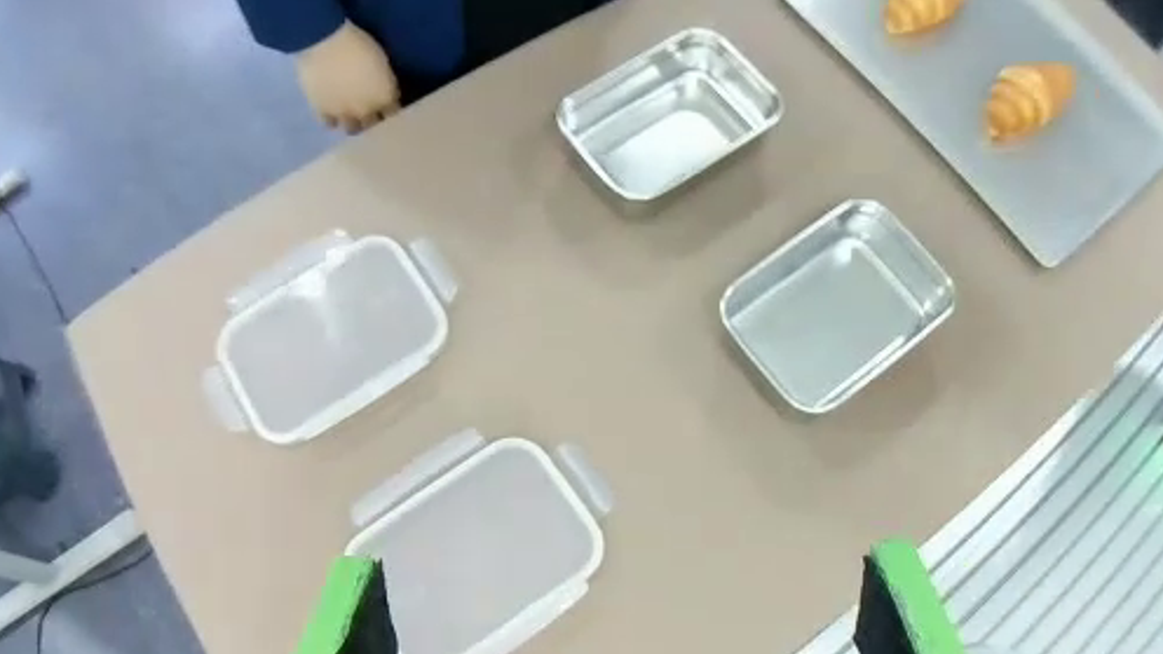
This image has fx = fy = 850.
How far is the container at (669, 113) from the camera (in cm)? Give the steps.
Real span ≈ 18.0 cm
Opposite edges: (587, 164), (751, 65)
Span in pixels = √((751 - 587)² + (164 - 65)²) = 192 px
Depth = focal length · real span / span in pixels = 850 · 18.0 / 192 = 79.7 cm
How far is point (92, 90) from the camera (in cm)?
183.4
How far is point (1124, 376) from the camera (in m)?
0.86
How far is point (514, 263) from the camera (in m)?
0.73
